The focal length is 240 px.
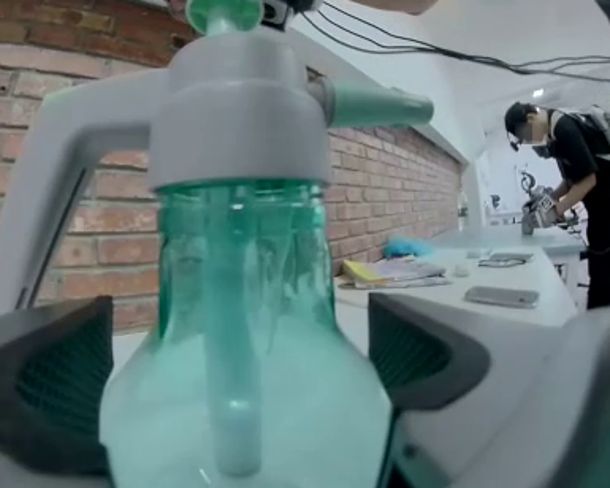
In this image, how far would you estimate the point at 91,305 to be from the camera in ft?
0.199

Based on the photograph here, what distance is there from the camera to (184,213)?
0.055 m

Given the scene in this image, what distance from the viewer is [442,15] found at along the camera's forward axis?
1.540m

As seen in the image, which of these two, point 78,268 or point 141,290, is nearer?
point 78,268

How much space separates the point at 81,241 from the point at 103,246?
3.9cm

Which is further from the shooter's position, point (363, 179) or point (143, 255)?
point (363, 179)

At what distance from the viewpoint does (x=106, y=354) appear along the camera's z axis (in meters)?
0.064

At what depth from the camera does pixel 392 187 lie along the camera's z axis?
1.130 metres

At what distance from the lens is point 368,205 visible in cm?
95.5

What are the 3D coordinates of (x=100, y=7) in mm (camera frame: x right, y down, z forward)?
(-401, -473, 214)

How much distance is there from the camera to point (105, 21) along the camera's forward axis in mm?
233

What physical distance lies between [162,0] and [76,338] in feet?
1.993

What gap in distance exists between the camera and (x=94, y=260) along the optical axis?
1.018 ft

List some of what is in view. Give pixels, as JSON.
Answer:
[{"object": "translucent green spray bottle", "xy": [244, 409]}]

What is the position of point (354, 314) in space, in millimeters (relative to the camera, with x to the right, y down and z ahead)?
(105, 150, 530)

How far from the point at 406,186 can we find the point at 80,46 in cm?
143.3

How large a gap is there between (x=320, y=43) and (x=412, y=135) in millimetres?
1080

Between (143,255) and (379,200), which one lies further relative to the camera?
(379,200)
